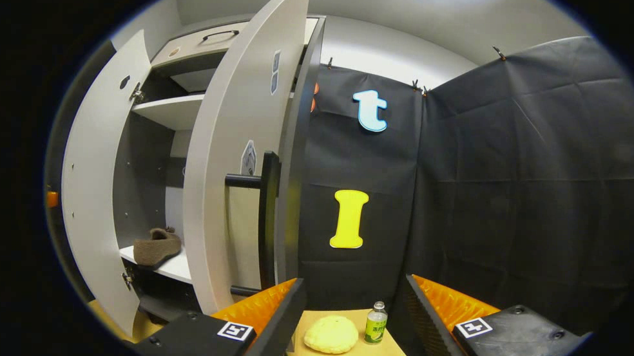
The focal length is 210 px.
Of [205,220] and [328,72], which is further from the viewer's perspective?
[328,72]

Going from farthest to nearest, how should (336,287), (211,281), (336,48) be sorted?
(336,48) → (336,287) → (211,281)

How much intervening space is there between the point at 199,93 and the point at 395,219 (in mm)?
1158

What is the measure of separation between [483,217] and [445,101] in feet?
2.24

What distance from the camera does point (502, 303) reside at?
32.0 cm

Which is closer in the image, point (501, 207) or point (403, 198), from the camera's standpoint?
point (501, 207)

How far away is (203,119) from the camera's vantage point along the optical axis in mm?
110

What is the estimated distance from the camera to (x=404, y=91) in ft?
3.48

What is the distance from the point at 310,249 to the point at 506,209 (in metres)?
0.90

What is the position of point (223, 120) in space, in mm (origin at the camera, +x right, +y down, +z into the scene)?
(-65, -44, 124)

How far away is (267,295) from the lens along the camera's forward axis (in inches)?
4.40

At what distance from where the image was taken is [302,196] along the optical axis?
0.99 meters

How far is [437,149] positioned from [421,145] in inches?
5.88

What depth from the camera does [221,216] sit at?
13.7 cm

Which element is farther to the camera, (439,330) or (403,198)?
(403,198)

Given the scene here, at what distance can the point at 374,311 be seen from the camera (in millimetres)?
561

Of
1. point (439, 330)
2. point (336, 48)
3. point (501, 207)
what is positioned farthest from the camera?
point (336, 48)

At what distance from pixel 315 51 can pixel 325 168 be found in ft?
2.18

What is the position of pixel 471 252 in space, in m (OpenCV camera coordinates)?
(0.564, 0.314, 0.551)

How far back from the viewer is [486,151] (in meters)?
0.56

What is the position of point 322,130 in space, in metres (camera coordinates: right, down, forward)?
(0.022, -0.276, 1.018)

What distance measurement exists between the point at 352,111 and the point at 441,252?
3.008 ft

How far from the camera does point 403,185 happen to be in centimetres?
101.7
